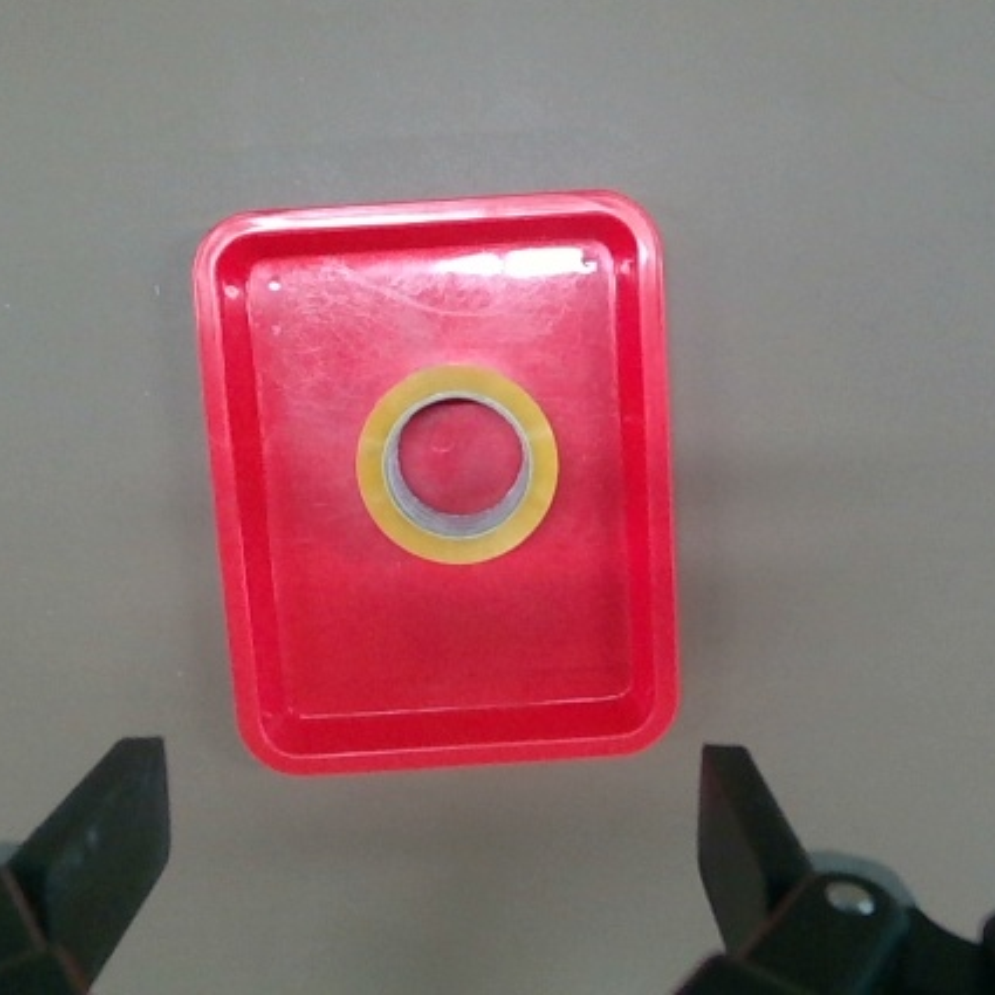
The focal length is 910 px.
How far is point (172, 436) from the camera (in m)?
0.55
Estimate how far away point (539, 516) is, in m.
0.51
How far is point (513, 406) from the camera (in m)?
0.50
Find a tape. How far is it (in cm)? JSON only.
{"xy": [441, 537], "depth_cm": 51.0}
